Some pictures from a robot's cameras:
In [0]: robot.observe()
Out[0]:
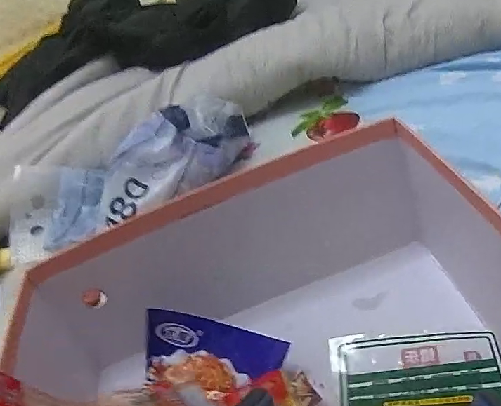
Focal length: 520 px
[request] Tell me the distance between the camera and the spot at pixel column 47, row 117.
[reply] 772 mm
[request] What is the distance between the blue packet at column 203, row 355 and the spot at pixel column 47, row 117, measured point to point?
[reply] 560 mm
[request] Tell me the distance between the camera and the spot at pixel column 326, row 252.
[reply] 407 mm
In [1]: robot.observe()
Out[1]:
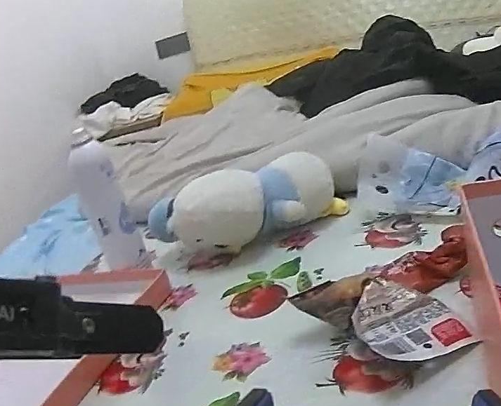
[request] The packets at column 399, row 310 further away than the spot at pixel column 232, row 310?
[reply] no
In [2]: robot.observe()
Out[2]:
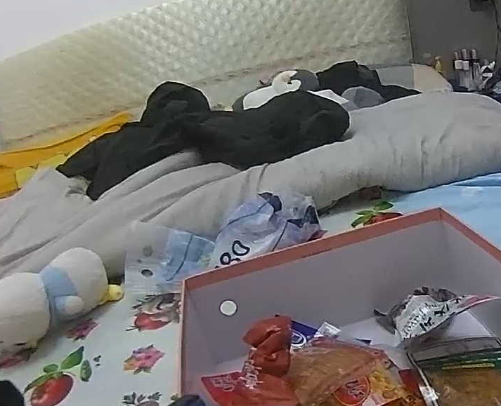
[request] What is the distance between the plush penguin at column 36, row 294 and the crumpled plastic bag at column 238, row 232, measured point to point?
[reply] 320 mm
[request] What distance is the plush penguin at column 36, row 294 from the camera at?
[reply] 728 mm
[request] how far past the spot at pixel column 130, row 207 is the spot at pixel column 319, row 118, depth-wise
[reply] 163 mm
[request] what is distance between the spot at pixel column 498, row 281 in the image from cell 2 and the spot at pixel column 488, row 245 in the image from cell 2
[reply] 36 mm
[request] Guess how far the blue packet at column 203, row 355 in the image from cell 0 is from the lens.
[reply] 358 mm
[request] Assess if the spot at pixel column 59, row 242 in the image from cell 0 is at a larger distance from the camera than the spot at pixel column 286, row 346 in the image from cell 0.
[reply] yes
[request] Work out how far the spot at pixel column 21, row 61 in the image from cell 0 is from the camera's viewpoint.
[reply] 1251 mm
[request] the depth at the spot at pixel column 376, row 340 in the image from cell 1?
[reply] 409 mm
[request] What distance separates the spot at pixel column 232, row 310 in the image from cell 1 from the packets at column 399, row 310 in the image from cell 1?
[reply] 210 mm
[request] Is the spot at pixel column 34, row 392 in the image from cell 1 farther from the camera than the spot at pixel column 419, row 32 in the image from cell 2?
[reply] no
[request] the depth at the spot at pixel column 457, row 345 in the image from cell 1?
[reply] 398 mm
